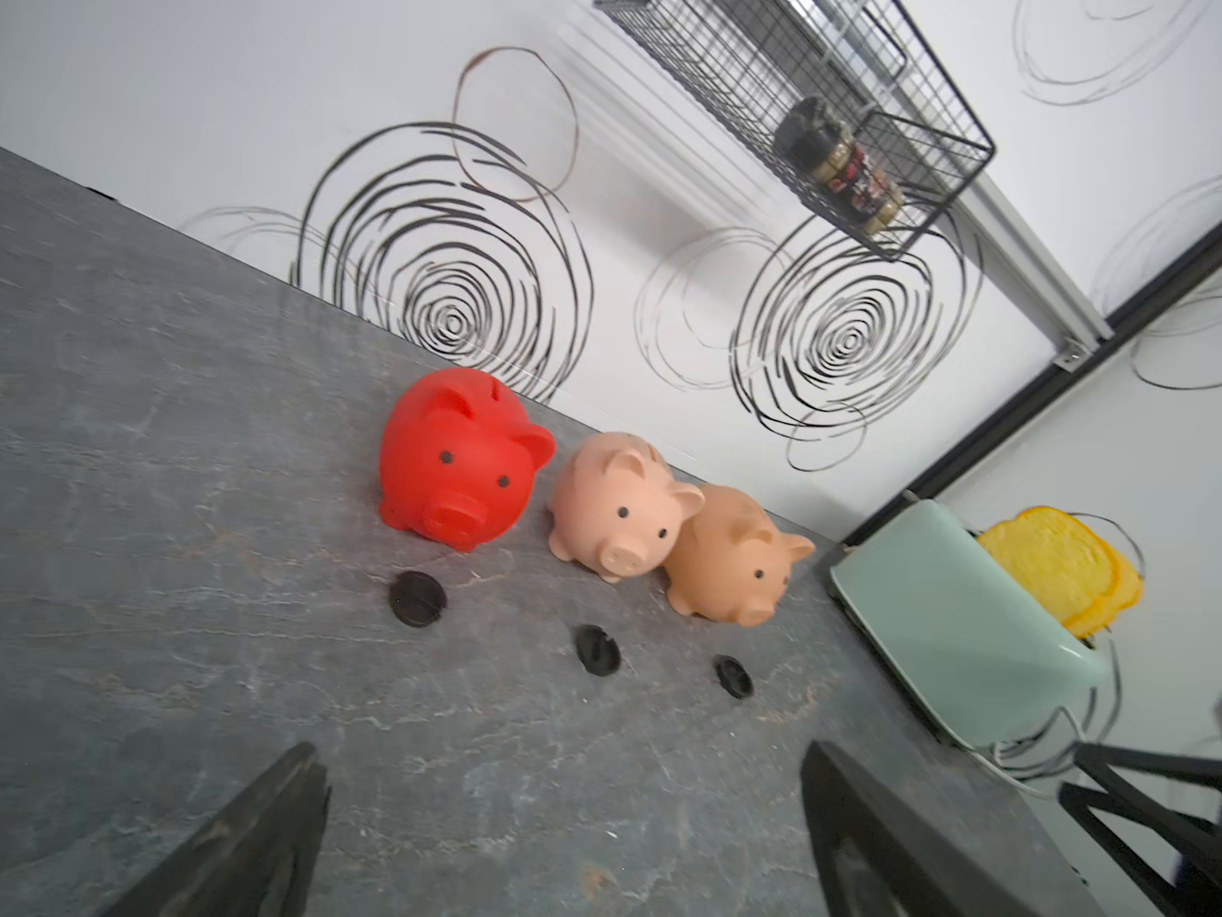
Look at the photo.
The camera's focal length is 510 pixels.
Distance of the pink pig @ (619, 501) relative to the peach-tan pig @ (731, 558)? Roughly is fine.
5 in.

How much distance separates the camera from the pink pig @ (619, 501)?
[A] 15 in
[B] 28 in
[A]

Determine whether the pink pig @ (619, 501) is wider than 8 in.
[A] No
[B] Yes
[A]

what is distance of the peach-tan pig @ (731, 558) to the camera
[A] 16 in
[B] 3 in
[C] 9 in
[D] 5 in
[A]

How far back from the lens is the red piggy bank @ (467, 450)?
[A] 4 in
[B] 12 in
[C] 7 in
[B]

